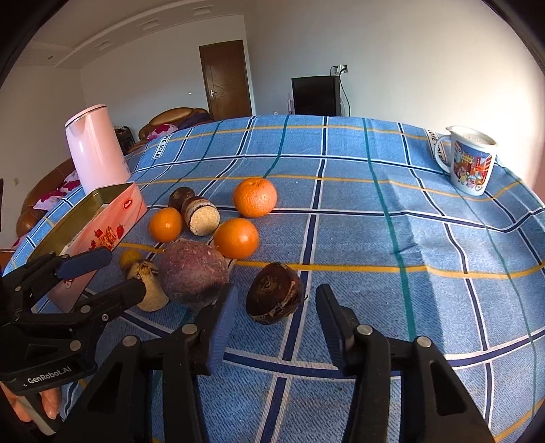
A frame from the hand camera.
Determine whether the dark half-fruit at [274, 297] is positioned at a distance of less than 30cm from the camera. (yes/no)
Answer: yes
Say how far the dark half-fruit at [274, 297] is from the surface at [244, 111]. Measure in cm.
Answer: 463.4
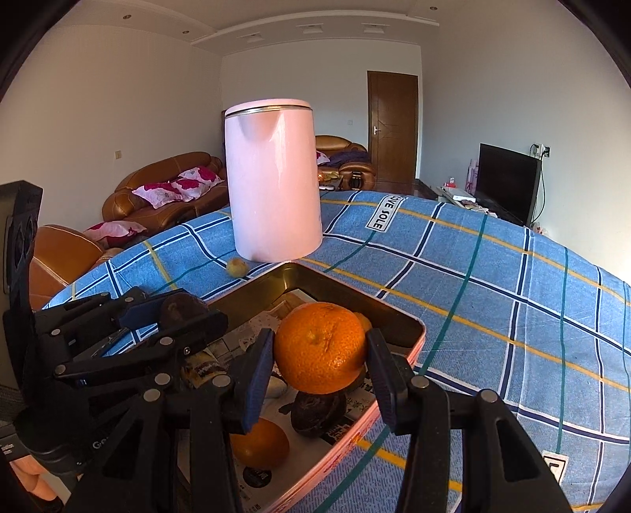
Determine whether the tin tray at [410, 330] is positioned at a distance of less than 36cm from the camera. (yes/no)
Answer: yes
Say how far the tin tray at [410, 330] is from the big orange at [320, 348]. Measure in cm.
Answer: 9.8
